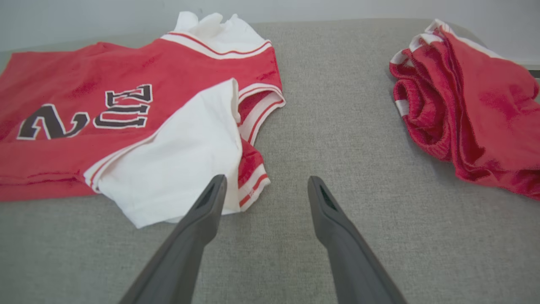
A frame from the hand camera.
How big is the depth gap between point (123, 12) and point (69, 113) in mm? 320
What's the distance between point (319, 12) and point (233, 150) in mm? 556
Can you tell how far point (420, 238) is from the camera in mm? 161
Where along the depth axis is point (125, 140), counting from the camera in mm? 184
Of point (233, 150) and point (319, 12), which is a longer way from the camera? point (319, 12)
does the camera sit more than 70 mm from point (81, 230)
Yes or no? Yes
